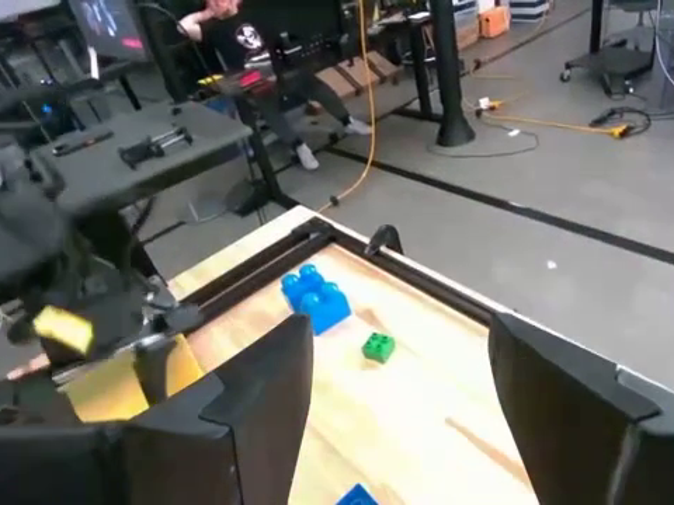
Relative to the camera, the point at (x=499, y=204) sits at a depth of 7.9 ft.
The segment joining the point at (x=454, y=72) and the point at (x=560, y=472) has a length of 10.5 ft.
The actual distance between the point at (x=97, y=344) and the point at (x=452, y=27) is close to 9.8 ft.
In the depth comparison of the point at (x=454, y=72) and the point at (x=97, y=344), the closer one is the point at (x=97, y=344).
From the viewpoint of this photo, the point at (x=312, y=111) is 12.4 ft away.
